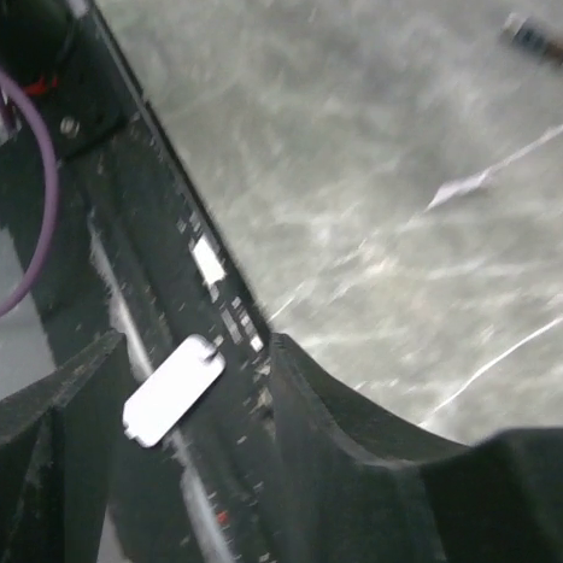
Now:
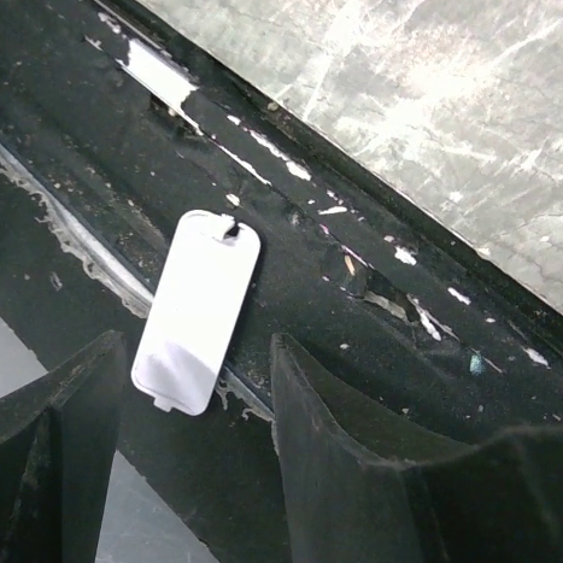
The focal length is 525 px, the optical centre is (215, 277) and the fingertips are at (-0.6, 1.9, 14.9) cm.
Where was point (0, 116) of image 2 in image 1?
[107, 233]
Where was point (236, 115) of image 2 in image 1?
[239, 301]
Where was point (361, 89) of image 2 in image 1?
[302, 319]
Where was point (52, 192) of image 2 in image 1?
[119, 289]
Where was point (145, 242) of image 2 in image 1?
[160, 341]
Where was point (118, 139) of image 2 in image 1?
[170, 281]
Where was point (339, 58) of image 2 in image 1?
[297, 300]
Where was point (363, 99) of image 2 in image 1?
[300, 324]
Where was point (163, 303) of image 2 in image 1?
[156, 378]
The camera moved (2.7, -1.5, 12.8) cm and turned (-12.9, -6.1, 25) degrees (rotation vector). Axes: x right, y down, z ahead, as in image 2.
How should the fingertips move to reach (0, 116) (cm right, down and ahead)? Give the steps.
Match in image 1: (107, 233)
Lens distortion: small
With the camera's turn undone = (107, 233) rotated by (12.9, 6.1, -25) degrees = (126, 155)
Parallax in x = 126 − 0 = 126 px
Pixels from centre = 126 − 215 = -89 px
Depth = (focal length × move right − pixels from centre × move ahead) ÷ parallax = (525 × 2.7 − (-89) × 12.8) ÷ 126 = (1417.5 − (-1139.2)) ÷ 126 = 2556.7 ÷ 126 = 20.3 cm
Right of the camera = (x − centre x) × depth ÷ focal length = (0 − 215) × 20.3 ÷ 525 = -8.3 cm
Down from the camera = (y − centre y) × depth ÷ focal length = (116 − 277) × 20.3 ÷ 525 = -6.2 cm
From the fingertips = (right, down, depth) − fingertips = (-8.3, -6.2, 20.3) − (-0.6, 1.9, 14.9) = (-7.7, -8.1, 5.4) cm
Would closing now pinch that exact spot? no
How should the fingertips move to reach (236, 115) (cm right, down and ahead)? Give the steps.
Match in image 1: (239, 301)
Lens distortion: small
With the camera's turn undone = (239, 301) rotated by (12.9, 6.1, -25) degrees = (277, 160)
Parallax in y = 160 − 115 = 45 px
Pixels from centre = 160 − 277 = -117 px
Depth = (focal length × move down − pixels from centre × move ahead) ÷ parallax = (525 × (-1.5) − (-117) × 12.8) ÷ 45 = (-787.5 − (-1497.6)) ÷ 45 = 710.1 ÷ 45 = 15.8 cm
Right of the camera = (x − centre x) × depth ÷ focal length = (236 − 215) × 15.8 ÷ 525 = 0.6 cm
Down from the camera = (y − centre y) × depth ÷ focal length = (115 − 277) × 15.8 ÷ 525 = -4.9 cm
From the fingertips = (right, down, depth) − fingertips = (0.6, -4.9, 15.8) − (-0.6, 1.9, 14.9) = (1.2, -6.8, 0.9) cm
Would closing now pinch that exact spot? no
